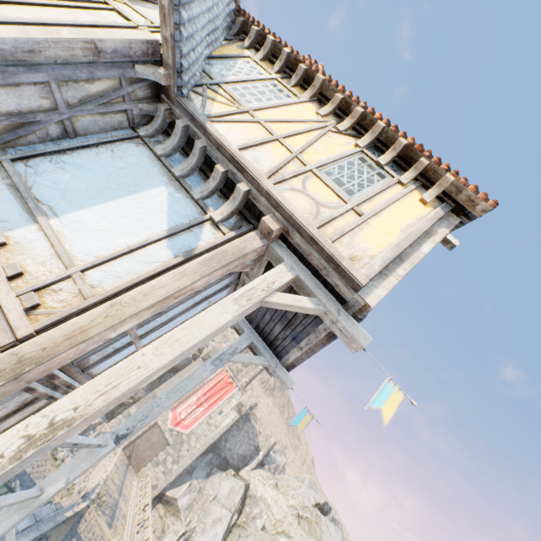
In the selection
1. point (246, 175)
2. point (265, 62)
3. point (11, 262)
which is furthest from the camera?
point (265, 62)

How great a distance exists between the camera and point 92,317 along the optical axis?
8.49ft

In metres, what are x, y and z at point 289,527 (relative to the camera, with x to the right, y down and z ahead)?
(2.10, 28.29, 29.83)

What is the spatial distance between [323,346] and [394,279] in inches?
60.8

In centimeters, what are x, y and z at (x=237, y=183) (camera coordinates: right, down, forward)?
(-47, -126, 390)

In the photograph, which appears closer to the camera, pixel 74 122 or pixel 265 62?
pixel 74 122

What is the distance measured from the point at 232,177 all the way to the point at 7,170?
279 cm

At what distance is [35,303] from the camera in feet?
8.69

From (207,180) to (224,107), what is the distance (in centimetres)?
130

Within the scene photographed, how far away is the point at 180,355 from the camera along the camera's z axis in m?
2.65

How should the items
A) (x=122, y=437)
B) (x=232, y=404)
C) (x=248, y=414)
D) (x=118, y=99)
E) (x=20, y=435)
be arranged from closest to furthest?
(x=20, y=435)
(x=118, y=99)
(x=122, y=437)
(x=232, y=404)
(x=248, y=414)

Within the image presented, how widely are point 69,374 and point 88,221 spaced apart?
6.44 feet

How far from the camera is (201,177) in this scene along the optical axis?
170 inches

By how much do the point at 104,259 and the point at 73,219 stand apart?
747mm

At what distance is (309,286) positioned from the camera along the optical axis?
11.5ft

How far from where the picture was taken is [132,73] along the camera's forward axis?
3.92m

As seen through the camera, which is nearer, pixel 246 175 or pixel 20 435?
pixel 20 435

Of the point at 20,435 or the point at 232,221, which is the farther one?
the point at 232,221

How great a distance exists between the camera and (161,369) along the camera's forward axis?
2576mm

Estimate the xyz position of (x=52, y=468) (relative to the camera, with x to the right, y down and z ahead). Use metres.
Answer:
(-9.82, 8.94, 12.20)

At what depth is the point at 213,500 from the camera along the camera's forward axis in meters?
30.0

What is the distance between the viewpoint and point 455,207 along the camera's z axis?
4.76m

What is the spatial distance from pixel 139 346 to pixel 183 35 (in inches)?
166
